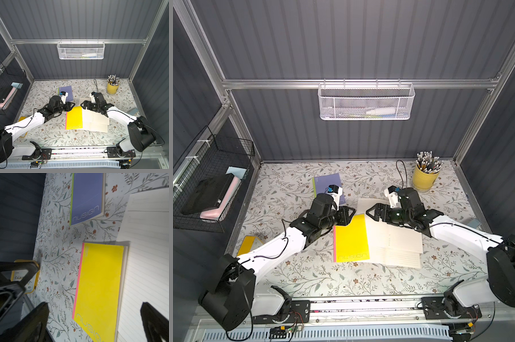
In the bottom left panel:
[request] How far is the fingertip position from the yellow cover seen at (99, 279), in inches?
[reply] It's 5.8 in.
